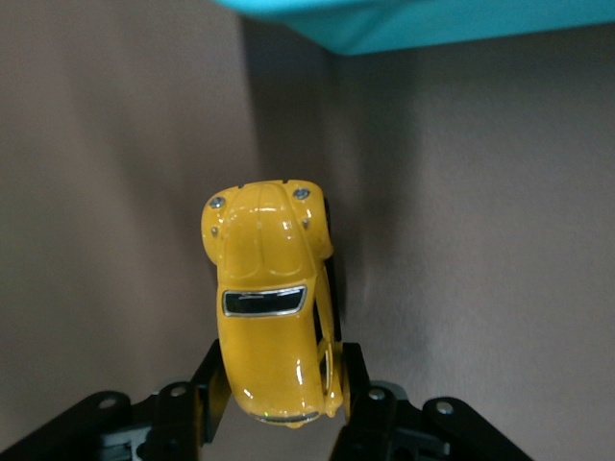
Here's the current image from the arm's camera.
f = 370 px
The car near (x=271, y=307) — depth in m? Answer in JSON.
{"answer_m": 0.123}
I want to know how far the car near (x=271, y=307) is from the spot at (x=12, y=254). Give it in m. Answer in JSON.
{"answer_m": 0.155}
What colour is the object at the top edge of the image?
It's turquoise.
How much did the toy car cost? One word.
Unknown
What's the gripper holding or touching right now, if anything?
It has a toy car between its two fingers.
